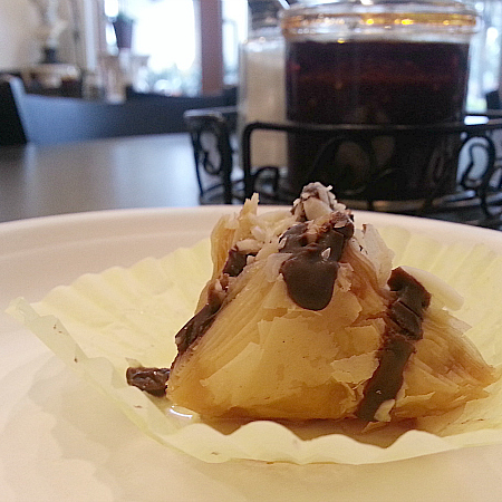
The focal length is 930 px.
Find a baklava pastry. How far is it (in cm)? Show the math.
Location: (320, 326)
Edge pixels: (200, 303), (496, 370)
Span in pixels = √((496 − 200)² + (370 − 303)²) = 303 px
Real span ≈ 5.7 cm
Distance from the camera = focal length × real span / span in pixels = 930 × 5.7 / 303 = 17.5 cm
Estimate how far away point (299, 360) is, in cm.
17.3
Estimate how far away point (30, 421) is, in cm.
17.4
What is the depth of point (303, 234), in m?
0.174
